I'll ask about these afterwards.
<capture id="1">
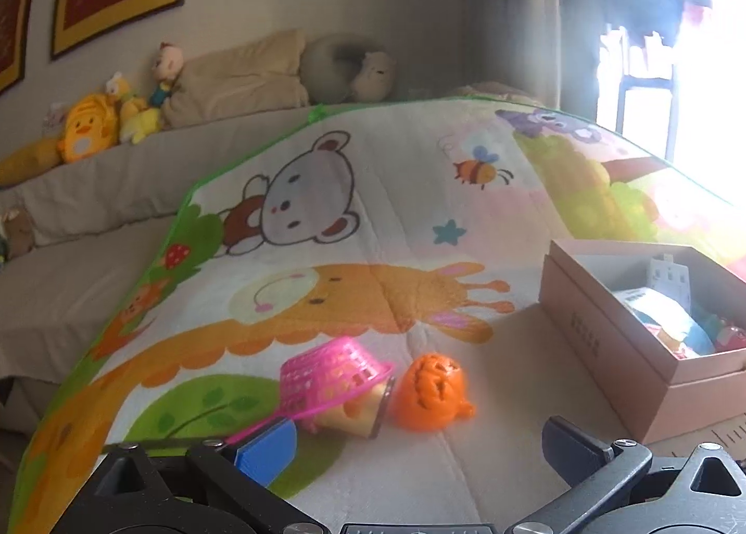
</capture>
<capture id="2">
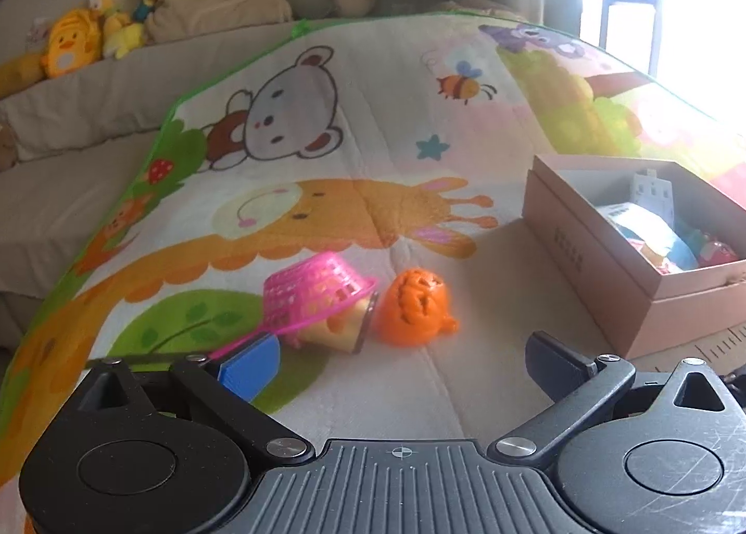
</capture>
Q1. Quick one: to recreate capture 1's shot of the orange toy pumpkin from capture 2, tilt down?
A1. No.

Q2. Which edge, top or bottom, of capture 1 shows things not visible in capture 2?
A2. Top.

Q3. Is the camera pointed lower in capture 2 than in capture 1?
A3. Yes.

